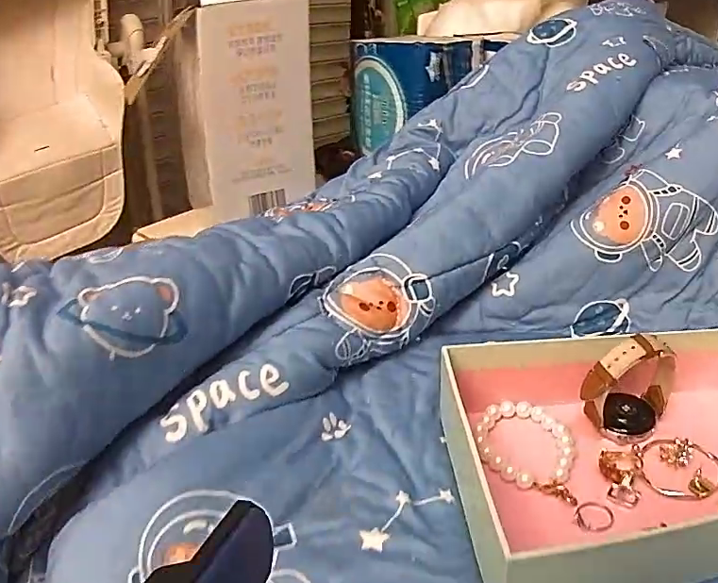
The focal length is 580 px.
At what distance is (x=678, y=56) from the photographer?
21.69 inches

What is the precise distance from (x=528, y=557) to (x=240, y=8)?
527 mm

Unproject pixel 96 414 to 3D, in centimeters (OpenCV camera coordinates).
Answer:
(-12.8, 5.4, 25.3)

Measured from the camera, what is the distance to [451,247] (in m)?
0.384

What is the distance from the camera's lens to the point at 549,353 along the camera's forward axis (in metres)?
0.315

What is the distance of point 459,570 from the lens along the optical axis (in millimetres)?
229

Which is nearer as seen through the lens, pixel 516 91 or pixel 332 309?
pixel 332 309

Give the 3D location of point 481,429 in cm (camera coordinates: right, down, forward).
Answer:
(6.7, 7.7, 30.9)

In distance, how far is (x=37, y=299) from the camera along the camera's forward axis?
0.847ft

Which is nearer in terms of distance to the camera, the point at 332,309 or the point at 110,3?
the point at 332,309

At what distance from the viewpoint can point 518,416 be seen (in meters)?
0.324

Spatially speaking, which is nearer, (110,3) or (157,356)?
(157,356)

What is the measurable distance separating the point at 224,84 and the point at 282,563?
45.6 centimetres

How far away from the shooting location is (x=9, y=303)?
0.247m

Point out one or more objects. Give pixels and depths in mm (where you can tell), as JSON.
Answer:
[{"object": "tan strap", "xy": [627, 384]}, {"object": "thin gold bangle", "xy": [682, 469]}, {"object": "pearl bracelet", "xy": [526, 445]}, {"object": "tall white carton", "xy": [253, 77], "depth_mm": 550}, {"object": "baby seat", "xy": [31, 77], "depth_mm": 1061}]

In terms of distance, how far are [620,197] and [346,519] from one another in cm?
30.2

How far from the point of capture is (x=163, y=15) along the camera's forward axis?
1296 millimetres

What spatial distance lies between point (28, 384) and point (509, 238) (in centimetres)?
31.7
